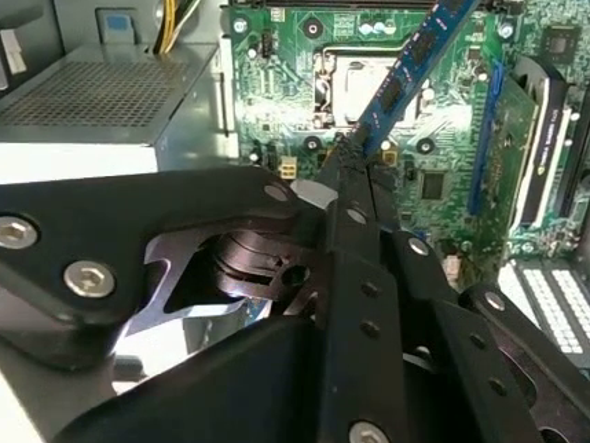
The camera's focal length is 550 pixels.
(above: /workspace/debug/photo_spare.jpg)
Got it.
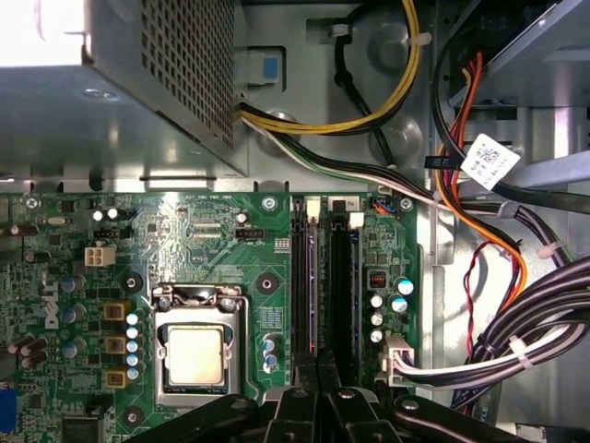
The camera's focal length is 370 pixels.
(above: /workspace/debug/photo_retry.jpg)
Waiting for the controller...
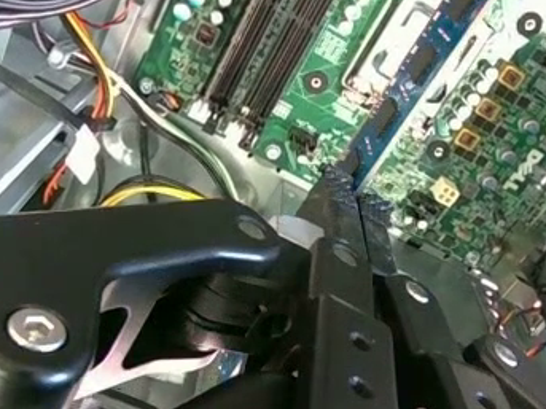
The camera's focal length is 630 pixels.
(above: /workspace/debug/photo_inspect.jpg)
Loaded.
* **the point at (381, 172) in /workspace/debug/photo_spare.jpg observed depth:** 14.9cm
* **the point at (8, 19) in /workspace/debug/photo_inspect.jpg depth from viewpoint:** 24.2cm
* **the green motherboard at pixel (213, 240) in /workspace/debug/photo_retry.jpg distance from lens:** 19.8cm
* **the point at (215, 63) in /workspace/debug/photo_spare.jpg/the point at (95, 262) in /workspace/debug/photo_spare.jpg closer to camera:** the point at (95, 262) in /workspace/debug/photo_spare.jpg
